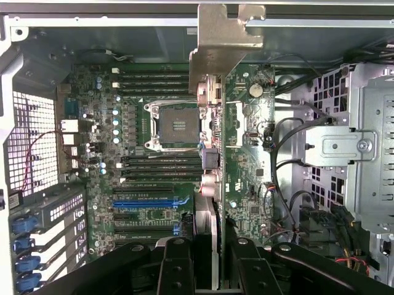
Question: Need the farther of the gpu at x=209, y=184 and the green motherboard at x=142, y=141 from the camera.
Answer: the green motherboard

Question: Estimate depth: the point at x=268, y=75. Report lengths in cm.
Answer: around 35.7 cm

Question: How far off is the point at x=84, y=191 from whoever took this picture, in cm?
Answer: around 36.0 cm

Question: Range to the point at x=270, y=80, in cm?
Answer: around 34.4 cm

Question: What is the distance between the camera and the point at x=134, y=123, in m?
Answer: around 0.353 m

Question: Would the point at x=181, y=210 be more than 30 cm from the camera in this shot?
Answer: yes

